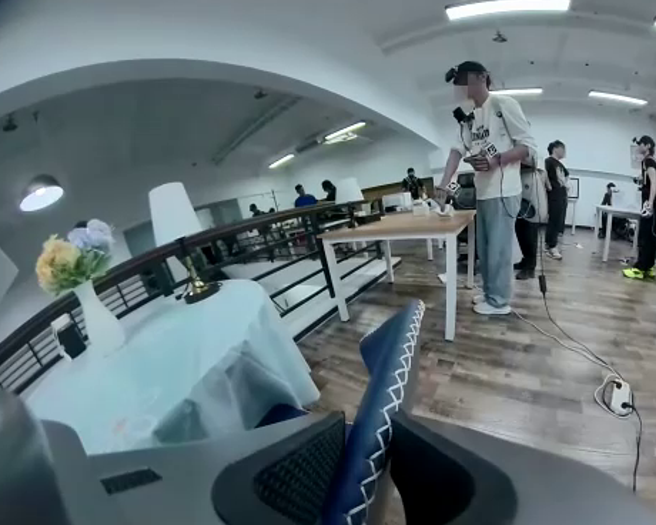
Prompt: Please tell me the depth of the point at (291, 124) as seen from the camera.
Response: 5.01 m

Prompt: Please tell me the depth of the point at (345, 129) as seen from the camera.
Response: 5.00 m

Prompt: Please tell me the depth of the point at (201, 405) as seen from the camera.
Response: 0.25 m

